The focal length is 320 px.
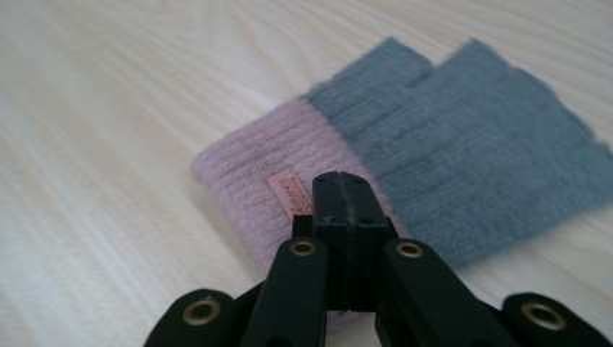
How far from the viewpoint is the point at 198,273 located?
0.115m

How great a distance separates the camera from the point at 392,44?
0.545 feet

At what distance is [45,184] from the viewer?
0.129 meters

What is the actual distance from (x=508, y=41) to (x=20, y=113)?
0.247 metres

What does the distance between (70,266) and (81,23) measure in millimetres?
132

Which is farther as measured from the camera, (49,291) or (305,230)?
(49,291)

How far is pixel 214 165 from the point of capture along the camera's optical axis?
4.22 inches

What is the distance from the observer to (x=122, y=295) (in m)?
0.112

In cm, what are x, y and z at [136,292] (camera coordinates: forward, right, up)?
(11.2, -6.1, -4.3)

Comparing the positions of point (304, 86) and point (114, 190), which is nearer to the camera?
point (114, 190)

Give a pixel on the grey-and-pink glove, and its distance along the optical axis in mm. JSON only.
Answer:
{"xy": [404, 152], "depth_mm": 122}

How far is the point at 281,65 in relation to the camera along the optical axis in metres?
0.158

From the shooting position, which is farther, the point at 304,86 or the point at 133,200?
the point at 304,86

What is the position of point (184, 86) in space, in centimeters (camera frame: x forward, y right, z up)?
(15.2, -5.9, 4.2)

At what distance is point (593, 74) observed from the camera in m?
0.159

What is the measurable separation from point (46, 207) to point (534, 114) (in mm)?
211

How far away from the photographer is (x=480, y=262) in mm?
97

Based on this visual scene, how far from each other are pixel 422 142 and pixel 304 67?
0.233ft
